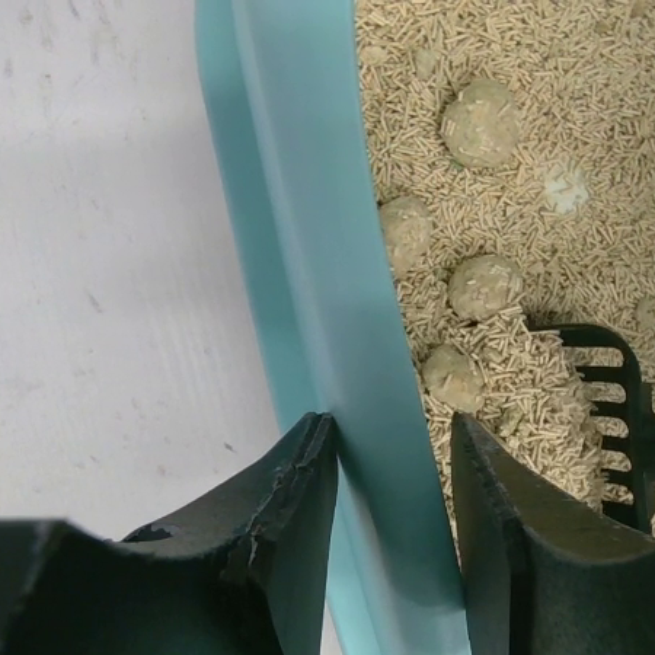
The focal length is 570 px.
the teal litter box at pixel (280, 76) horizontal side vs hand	left
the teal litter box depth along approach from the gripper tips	1.7 cm
